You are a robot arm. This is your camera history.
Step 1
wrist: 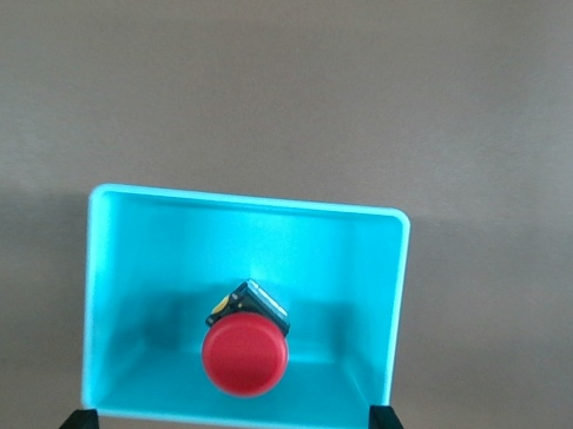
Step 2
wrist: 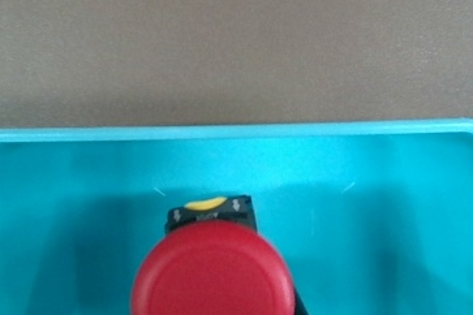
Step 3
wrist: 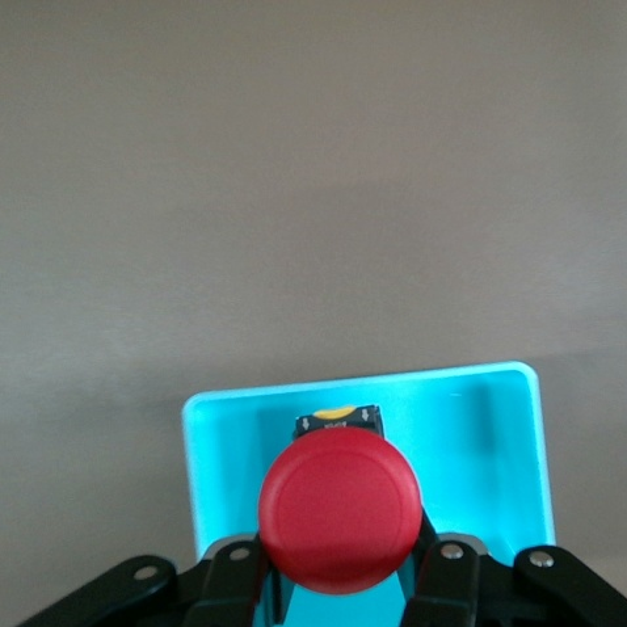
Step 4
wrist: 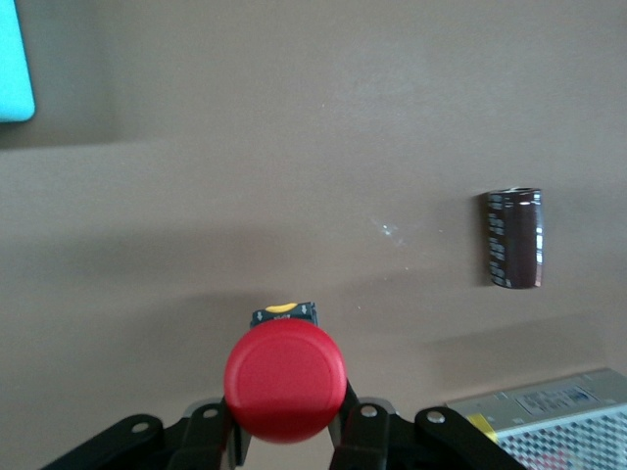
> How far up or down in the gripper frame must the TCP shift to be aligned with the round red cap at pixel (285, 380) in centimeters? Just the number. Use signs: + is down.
-2.2
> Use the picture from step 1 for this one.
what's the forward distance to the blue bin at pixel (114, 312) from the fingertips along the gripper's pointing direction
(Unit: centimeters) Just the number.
7.3
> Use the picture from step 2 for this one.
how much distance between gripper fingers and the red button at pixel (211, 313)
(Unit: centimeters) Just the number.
5.0
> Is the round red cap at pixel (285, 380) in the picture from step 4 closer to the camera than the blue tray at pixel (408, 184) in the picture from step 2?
yes
